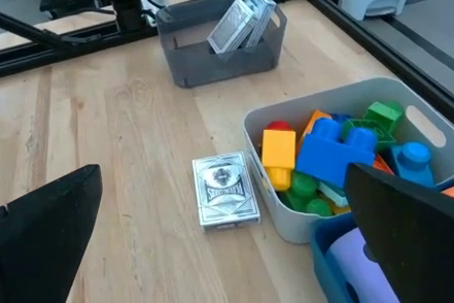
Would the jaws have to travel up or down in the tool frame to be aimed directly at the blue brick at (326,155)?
Down.

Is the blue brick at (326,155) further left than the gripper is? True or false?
False.

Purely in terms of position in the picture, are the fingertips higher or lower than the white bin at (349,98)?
Lower.

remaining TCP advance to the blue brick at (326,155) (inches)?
7.4 in.

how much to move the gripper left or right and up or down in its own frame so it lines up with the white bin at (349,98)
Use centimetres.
18.1 cm right / 6.1 cm down.

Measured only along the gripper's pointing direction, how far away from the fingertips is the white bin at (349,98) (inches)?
11.3 in.

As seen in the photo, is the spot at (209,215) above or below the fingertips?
Below.

